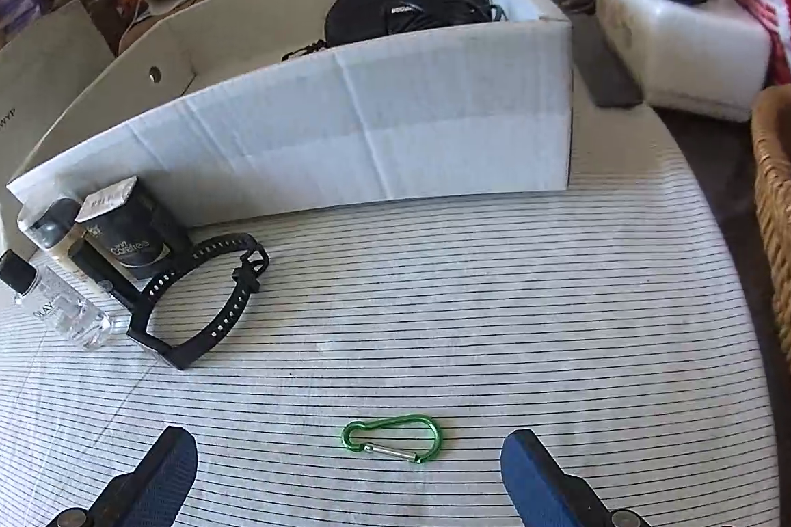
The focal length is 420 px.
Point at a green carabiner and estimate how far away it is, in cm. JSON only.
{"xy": [409, 418], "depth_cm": 18.4}
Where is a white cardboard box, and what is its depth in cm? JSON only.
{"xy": [230, 131], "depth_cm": 20.5}
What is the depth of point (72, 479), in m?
0.224
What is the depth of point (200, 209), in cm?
26.8
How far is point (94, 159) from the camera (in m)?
0.226
